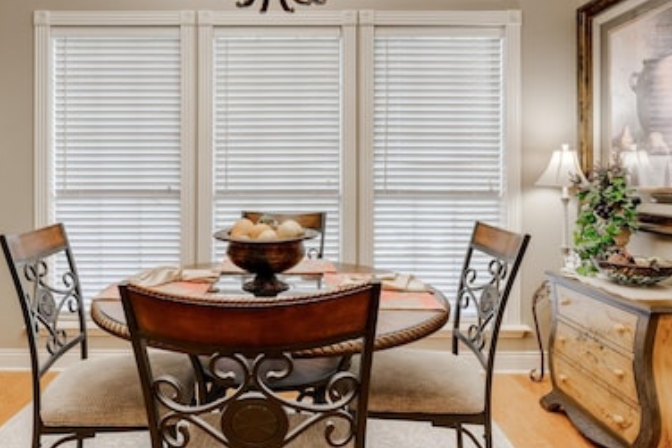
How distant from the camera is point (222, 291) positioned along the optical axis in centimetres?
173

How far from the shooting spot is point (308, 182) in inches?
130

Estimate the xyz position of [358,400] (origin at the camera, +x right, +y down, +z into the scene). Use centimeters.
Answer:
(4, 36, 112)

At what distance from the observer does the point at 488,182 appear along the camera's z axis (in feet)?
11.2

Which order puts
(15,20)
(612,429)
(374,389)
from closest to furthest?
(374,389)
(612,429)
(15,20)

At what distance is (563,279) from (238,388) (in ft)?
6.90

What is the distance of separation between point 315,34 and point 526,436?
2457mm

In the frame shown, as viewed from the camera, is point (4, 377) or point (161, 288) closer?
point (161, 288)

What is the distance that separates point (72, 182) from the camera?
3.14m

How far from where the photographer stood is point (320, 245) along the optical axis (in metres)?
2.95

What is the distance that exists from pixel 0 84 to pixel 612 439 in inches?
147

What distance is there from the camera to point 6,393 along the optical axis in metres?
2.86

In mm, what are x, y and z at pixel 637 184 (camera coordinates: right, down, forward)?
(1517, -212, 2872)

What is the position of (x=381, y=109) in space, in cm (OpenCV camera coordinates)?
(27, -72, 329)

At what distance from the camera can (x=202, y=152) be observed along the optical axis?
319cm

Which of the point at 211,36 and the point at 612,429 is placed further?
the point at 211,36

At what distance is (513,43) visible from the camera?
131 inches

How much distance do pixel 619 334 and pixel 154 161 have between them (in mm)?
2589

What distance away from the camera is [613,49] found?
3.05 meters

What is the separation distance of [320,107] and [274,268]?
5.87 feet

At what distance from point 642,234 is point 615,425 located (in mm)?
1023

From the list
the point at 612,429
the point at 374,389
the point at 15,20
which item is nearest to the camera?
the point at 374,389
